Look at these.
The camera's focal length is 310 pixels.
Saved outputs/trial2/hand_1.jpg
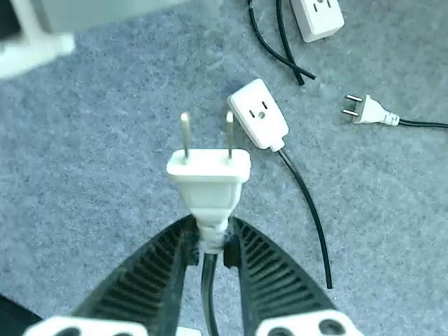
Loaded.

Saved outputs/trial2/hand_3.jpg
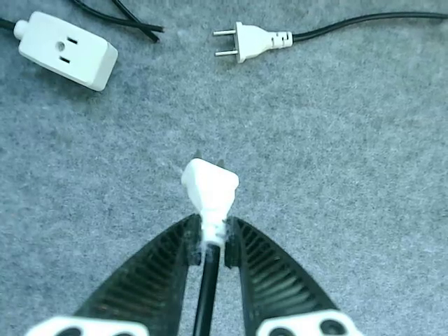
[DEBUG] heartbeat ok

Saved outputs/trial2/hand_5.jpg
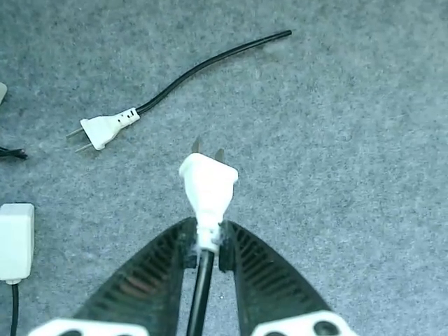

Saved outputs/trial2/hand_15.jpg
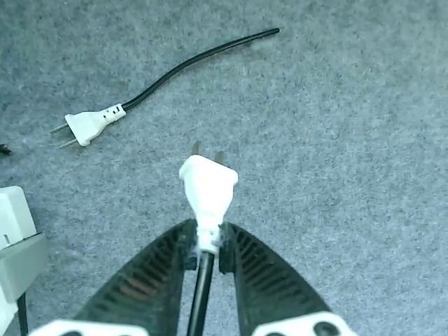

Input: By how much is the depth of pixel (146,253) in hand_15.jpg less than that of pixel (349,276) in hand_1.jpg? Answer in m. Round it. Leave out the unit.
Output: 0.17
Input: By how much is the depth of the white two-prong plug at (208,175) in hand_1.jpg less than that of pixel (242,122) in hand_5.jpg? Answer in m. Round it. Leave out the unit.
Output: 0.14
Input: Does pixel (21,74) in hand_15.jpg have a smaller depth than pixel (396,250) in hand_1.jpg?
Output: Yes
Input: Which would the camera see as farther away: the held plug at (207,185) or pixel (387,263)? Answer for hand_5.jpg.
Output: pixel (387,263)
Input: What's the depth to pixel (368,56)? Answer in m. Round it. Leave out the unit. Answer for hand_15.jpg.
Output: 0.24
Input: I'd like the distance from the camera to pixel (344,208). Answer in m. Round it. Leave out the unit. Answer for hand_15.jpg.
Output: 0.26
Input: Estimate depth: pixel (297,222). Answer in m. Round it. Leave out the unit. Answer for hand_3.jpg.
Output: 0.23
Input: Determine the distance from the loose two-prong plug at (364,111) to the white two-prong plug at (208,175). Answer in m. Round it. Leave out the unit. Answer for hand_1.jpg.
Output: 0.20
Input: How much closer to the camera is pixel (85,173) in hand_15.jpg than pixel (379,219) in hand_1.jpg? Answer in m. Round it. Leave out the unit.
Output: 0.04
